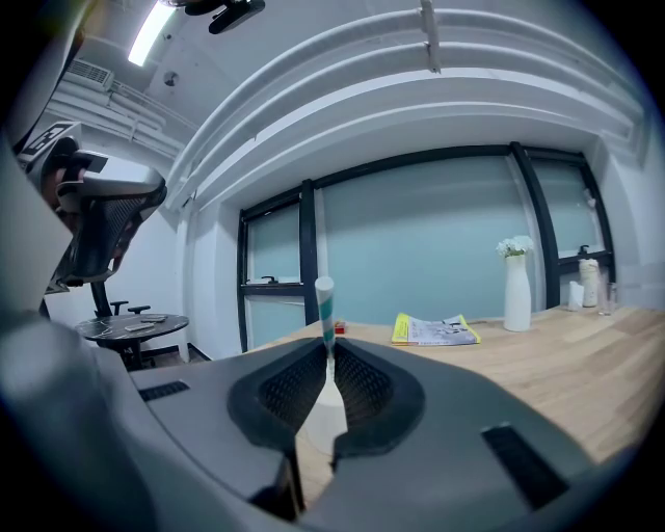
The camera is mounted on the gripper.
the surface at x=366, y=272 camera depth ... 1023 millimeters
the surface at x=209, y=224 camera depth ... 1380 millimeters
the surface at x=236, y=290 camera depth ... 1437 millimeters
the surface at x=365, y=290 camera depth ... 1015 millimeters
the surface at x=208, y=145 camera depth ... 878 millimeters
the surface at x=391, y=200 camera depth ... 987 millimeters
